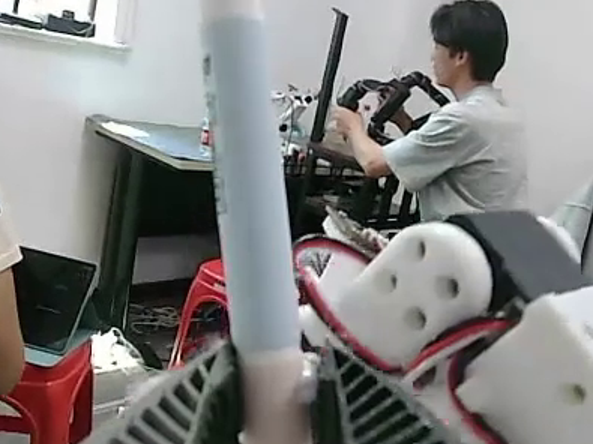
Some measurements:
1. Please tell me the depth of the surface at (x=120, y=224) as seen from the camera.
99 in
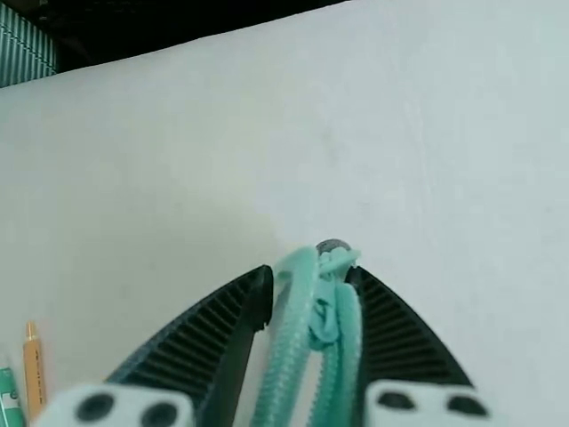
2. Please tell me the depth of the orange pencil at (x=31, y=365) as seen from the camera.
12 in
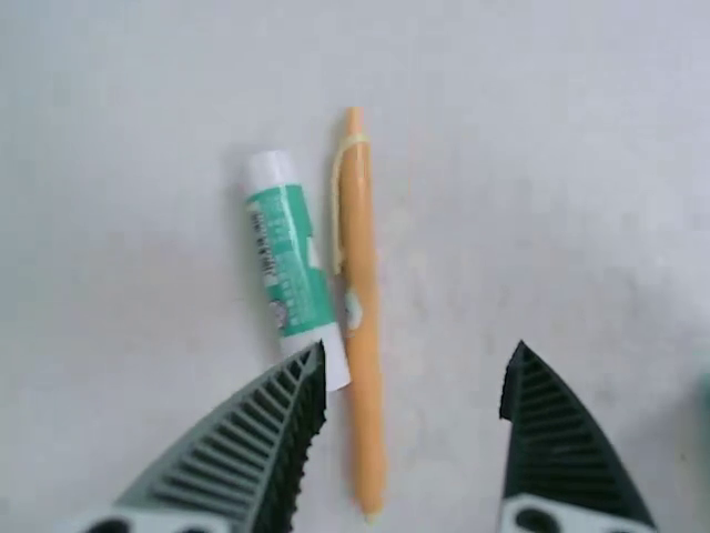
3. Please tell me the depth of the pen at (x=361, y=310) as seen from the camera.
7 in
